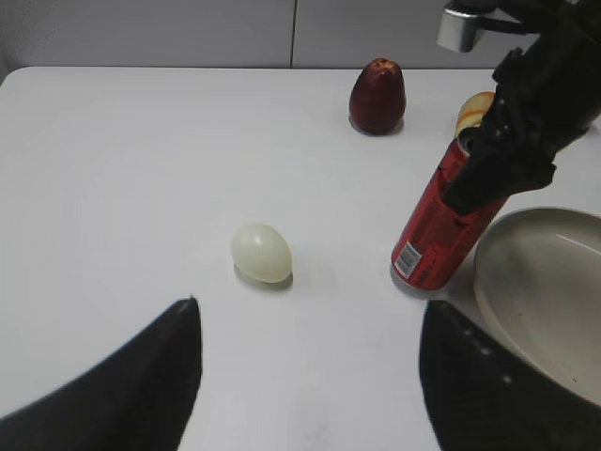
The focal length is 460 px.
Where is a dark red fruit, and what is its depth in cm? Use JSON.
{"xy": [377, 96], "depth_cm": 51.6}
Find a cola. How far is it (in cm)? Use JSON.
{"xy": [436, 225], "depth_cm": 33.8}
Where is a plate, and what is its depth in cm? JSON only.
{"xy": [545, 282], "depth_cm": 40.0}
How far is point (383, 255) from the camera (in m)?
0.420
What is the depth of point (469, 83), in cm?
65.1
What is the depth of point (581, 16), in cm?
24.1
